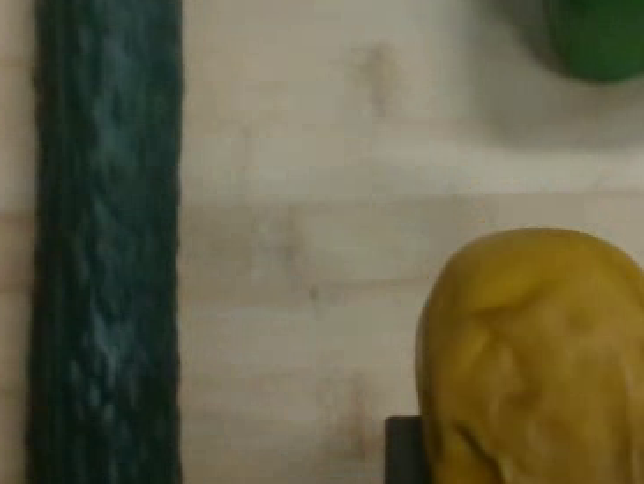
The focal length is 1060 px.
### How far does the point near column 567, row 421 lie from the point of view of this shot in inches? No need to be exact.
The point near column 567, row 421 sits about 6 inches away.

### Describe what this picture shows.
A dark green cucumber lies on a pale wooden surface, with a wrinkled yellow-brown rounded object at the lower right and part of a smooth green object at the upper right.

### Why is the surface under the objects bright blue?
It isn't blue; it's pale wood.

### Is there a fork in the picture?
No, there is no fork in view.

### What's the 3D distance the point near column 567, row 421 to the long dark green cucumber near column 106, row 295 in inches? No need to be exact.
My estimate is 5 inches.

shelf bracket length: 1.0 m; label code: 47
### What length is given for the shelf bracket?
1.0 m

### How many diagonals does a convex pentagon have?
A convex pentagon has five diagonals.

